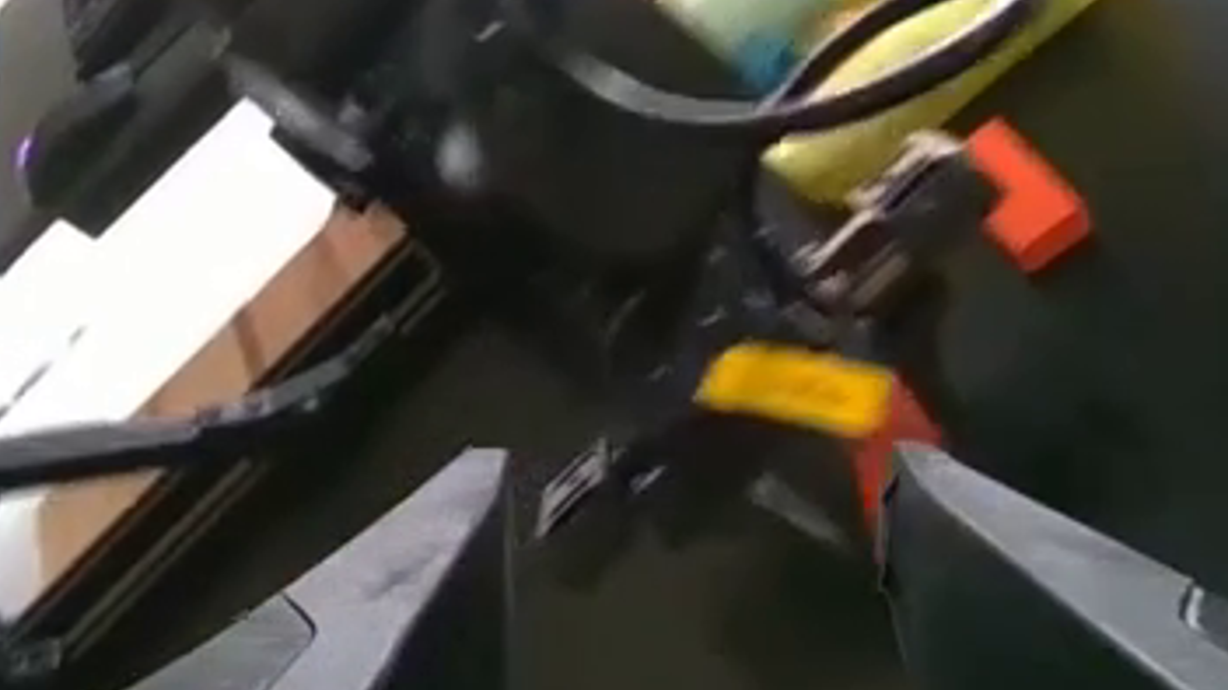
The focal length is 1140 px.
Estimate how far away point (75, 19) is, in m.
1.021
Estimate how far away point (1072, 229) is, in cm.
41.0
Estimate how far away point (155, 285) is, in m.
0.829
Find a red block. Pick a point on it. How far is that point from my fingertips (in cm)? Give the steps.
Where the fingertips would meet: at (714, 494), depth ≈ 10.9 cm
Red block: at (1030, 197), depth ≈ 41.8 cm
Ahead = object depth - fingertip depth = 41.8 - 10.9 = 30.9 cm
Right of the fingertips ≈ 14.6 cm
Down from the fingertips ≈ -5.6 cm
Straight-line distance = √(ahead² + right² + down²) = √(30.9² + 14.6² + (-5.6)²) = 34.6 cm
